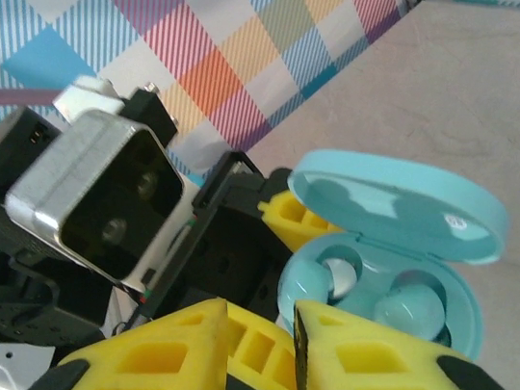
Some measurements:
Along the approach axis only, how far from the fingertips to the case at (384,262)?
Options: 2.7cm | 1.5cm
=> 2.7cm
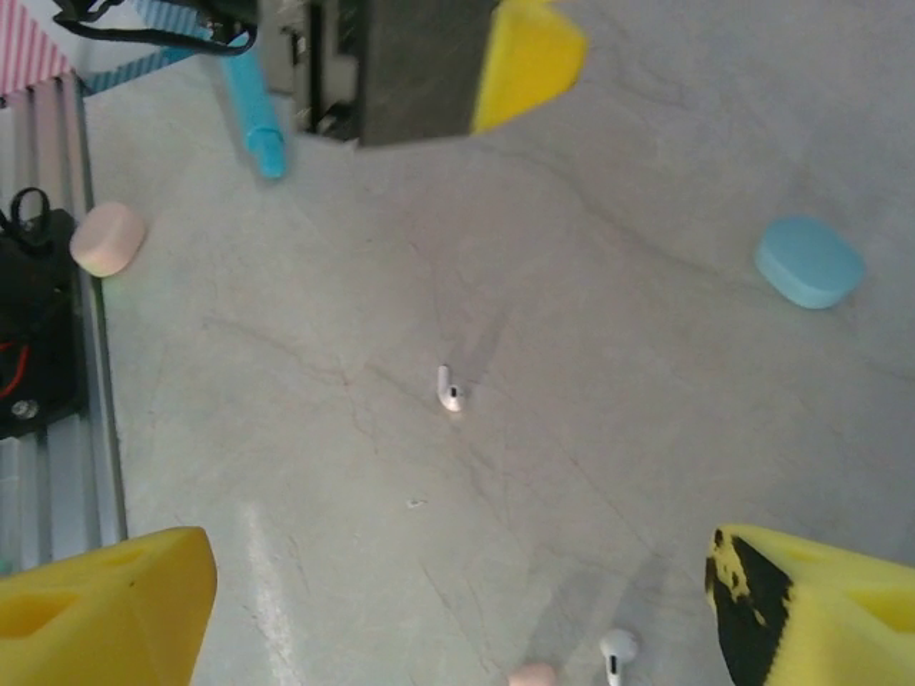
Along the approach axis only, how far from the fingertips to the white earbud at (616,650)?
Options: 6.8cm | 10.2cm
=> 10.2cm
